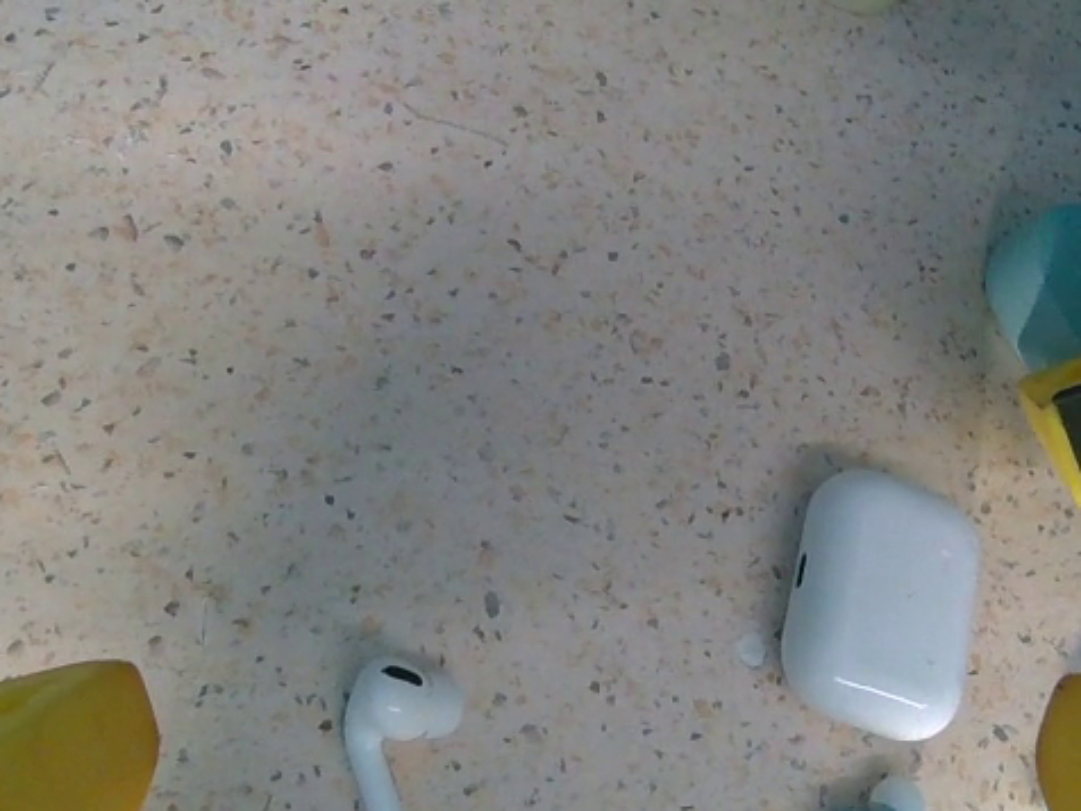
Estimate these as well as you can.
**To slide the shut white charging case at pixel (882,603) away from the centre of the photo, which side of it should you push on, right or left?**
left

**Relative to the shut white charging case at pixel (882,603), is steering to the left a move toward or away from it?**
away from

